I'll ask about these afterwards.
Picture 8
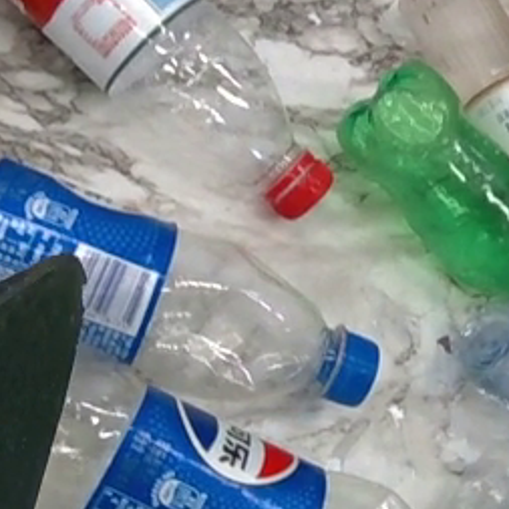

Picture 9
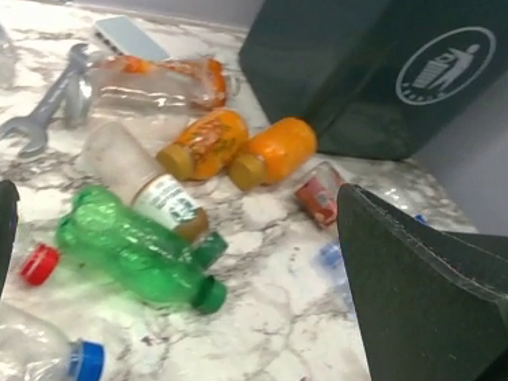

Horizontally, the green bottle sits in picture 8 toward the right.
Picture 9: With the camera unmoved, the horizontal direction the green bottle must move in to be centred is right.
